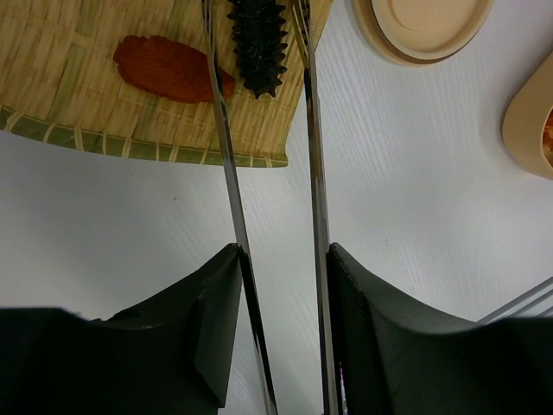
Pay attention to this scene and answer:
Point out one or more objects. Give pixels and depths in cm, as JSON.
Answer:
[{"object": "woven tray", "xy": [70, 96], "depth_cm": 18.9}]

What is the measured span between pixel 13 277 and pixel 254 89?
0.210 metres

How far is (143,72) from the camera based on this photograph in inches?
7.43

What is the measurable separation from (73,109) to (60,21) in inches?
1.87

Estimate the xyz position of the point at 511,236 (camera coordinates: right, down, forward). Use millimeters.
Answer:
(249, 31, 362)

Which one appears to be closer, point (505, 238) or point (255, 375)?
point (255, 375)

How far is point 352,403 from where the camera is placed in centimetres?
9.1

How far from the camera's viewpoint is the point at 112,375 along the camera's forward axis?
0.048 metres

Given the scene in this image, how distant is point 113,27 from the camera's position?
19.2 centimetres

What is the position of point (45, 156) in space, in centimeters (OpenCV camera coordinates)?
(-15.0, -3.3, 21.2)

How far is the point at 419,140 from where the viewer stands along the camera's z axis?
28.6 cm

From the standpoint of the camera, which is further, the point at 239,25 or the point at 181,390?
the point at 239,25

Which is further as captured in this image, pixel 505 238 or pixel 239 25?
pixel 505 238

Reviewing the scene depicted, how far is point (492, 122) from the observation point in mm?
300

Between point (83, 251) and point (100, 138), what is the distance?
9.6cm

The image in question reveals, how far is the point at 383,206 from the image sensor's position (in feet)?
0.982

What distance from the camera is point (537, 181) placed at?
1.127 feet

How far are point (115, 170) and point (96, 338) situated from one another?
0.208 metres
